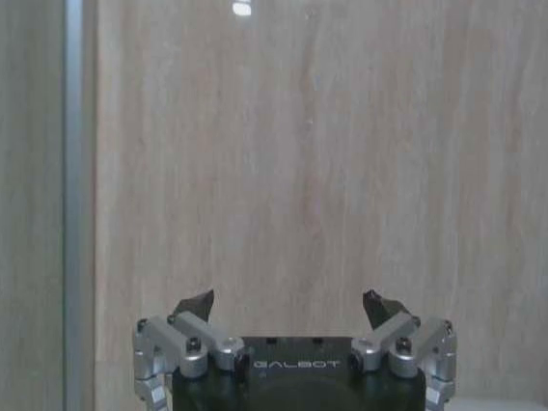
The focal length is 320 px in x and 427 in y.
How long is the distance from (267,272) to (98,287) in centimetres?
26.2

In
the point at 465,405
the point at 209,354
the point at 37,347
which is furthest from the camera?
the point at 465,405

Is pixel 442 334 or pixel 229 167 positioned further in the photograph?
pixel 229 167

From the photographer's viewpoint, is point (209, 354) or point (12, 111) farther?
point (12, 111)

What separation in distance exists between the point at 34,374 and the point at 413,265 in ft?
1.934

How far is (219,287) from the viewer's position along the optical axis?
1.666ft

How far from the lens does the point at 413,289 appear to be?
0.536m

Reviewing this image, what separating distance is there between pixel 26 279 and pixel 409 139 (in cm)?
61.1

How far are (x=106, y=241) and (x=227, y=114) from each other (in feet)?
0.789

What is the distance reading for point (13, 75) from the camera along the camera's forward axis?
0.451 metres

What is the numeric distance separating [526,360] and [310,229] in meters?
0.417

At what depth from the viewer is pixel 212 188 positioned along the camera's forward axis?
0.510 metres

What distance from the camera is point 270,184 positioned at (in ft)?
1.714

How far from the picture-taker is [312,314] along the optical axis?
0.523 metres

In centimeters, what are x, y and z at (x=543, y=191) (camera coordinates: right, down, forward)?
(48.0, -1.9, 54.9)

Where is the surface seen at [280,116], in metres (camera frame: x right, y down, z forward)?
(0.009, -0.112, 0.526)

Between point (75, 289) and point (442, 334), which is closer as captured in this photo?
point (442, 334)

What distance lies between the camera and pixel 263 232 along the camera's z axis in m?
0.520

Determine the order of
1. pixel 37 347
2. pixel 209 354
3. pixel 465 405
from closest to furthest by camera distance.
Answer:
pixel 209 354 < pixel 37 347 < pixel 465 405

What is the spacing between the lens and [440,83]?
0.548 m

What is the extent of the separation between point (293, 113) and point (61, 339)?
43.0 centimetres

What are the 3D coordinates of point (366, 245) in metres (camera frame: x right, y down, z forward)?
(0.156, 0.052, 0.534)

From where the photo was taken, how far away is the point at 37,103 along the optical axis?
0.447 meters
